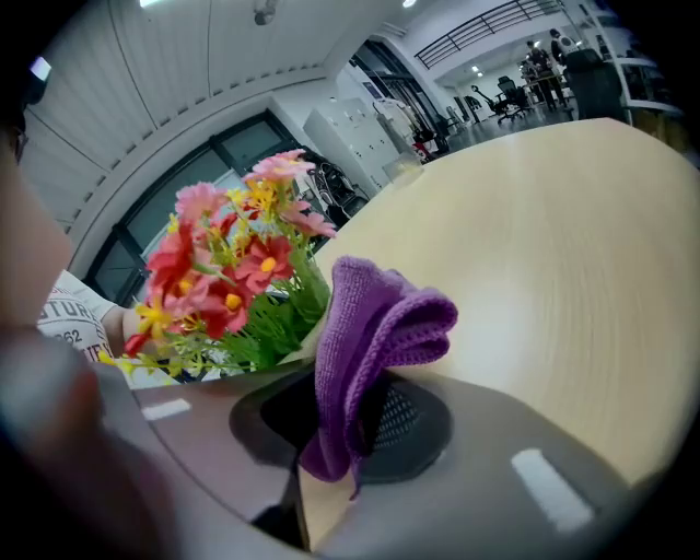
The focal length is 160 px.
**Question:** Pixel <318, 412> is how far from the camera (inches)? Tell me briefly.
**Answer:** About 3.1 inches.

**Question:** Measure how far pixel <335, 410> and pixel <435, 328> are from each other. Answer in inches. Tell me briefly.
**Answer:** Just about 2.9 inches.

**Question:** what is distance between pixel <424, 358> and pixel <348, 372>
Answer in inches. Answer in a sentence.
**Answer:** They're about 2.1 inches apart.

**Question:** Report the point-to-point distance between pixel <347, 405> and pixel <339, 392>. Answer in inches. Tell me briefly.
**Answer:** 0.4 inches

**Question:** Quick one: depth of pixel <424, 358> (inches)? Answer in a sentence.
**Answer:** I'd estimate 3.8 inches.

